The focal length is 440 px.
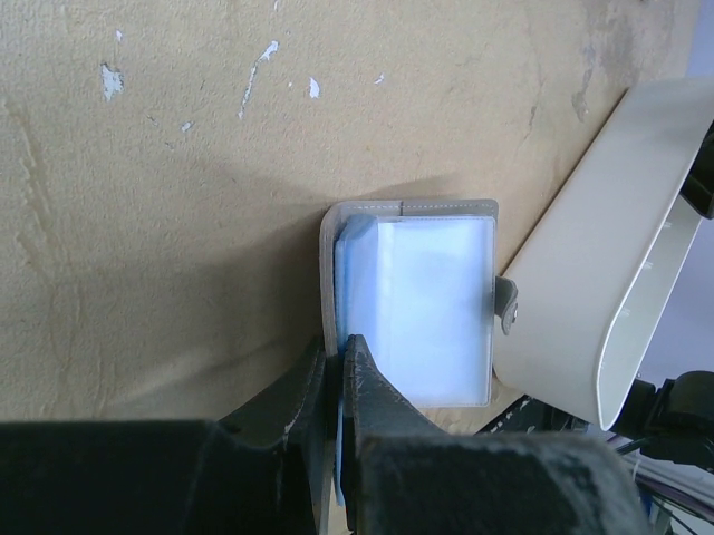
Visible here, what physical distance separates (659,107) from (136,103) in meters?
0.405

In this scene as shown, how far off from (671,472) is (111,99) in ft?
2.897

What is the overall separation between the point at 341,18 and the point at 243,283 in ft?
0.358

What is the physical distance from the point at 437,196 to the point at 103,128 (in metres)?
0.161

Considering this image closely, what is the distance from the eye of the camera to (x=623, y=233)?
10.97 inches

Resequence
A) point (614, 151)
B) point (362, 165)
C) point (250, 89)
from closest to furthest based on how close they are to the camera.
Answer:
point (250, 89) → point (362, 165) → point (614, 151)

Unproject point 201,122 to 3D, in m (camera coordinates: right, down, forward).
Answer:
(-0.051, -0.048, 0.137)

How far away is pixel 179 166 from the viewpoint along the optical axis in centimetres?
13.5

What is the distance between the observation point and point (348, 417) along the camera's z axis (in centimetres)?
8.0

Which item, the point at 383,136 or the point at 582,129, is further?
the point at 582,129

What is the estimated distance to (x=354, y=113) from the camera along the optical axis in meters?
0.181

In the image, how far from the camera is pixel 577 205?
1.041 feet

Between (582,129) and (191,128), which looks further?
(582,129)

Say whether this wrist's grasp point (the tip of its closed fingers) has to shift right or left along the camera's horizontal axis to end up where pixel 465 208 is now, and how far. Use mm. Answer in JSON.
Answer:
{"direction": "right", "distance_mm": 54}

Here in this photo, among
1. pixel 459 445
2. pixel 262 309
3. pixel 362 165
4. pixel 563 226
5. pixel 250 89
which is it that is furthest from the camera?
pixel 563 226

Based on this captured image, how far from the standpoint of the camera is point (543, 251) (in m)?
0.300

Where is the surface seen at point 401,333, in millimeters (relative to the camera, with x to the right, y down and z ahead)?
(17, 28, 196)

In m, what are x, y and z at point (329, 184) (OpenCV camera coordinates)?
(-0.014, -0.036, 0.179)

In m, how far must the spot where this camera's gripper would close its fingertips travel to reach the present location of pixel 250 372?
0.045

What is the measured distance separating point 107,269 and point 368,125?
11.7 centimetres

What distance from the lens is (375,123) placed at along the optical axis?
0.190 metres

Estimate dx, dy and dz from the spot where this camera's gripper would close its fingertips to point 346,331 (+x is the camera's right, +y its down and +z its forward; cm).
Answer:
(0.3, -0.6, -1.0)

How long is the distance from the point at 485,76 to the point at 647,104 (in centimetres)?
22.4

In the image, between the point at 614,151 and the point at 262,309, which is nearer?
the point at 262,309

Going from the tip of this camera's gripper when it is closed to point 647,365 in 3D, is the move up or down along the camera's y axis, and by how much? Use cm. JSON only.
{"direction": "down", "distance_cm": 12.9}

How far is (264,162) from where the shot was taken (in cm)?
15.6

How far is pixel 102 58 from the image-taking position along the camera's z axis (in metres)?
0.115
